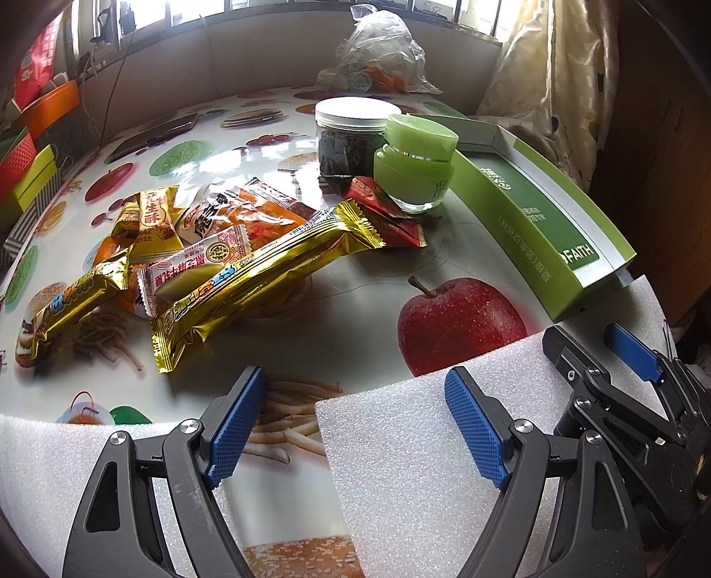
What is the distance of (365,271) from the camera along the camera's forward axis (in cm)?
16.0

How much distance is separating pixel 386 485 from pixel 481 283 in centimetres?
12.9

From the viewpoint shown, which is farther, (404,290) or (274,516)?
(404,290)

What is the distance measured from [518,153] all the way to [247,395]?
0.373 meters

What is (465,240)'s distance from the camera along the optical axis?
0.183 metres

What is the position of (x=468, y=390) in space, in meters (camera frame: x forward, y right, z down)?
(0.093, 0.043, 0.035)

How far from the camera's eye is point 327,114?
167 millimetres

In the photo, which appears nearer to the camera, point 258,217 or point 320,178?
point 258,217

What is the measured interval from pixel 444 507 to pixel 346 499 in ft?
0.136

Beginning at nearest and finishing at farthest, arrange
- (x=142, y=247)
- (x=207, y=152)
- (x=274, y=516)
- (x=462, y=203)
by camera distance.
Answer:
(x=274, y=516) < (x=142, y=247) < (x=462, y=203) < (x=207, y=152)

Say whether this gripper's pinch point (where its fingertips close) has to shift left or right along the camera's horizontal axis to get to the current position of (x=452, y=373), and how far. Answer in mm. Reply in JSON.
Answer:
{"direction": "right", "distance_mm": 43}

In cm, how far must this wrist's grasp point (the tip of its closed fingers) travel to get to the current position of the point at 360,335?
1.8

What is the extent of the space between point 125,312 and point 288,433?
0.427ft

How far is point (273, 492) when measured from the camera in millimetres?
91

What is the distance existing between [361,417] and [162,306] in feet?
0.389

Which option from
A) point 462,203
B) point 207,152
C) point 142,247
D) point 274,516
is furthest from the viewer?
point 207,152

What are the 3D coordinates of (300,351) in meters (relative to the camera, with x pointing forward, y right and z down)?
(0.130, -0.026, 0.025)

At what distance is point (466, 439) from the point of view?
8.7 cm

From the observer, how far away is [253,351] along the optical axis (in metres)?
0.127

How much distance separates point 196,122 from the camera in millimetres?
326

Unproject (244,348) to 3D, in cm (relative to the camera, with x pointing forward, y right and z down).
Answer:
(12.8, -5.4, 2.5)

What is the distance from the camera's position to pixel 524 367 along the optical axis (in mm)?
122

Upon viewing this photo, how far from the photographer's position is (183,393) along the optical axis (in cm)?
11.0

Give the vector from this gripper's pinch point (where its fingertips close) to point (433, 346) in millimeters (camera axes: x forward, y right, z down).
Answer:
(5, 41, -10)

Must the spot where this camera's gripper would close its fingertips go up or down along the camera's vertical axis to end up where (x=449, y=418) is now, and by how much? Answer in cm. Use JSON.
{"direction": "down", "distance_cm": 1.8}

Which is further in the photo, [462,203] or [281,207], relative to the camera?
[462,203]

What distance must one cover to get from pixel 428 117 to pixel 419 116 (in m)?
0.012
